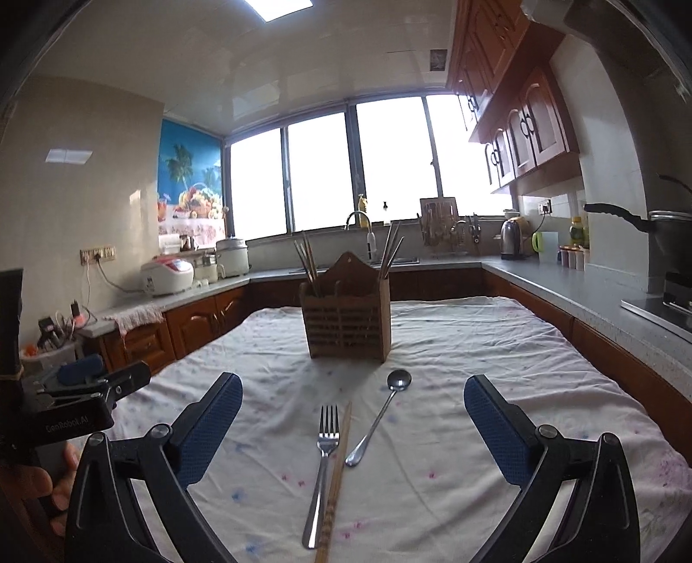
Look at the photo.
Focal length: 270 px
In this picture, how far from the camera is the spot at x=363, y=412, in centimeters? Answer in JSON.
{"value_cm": 30.7}
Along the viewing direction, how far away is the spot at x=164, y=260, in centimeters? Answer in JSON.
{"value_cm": 127.2}
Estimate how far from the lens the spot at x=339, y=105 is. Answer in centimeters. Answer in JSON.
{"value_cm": 195.0}
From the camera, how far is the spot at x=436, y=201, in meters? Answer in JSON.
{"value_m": 1.713}
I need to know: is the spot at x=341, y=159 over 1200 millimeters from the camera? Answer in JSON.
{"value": true}
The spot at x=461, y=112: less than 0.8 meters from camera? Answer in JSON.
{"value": false}
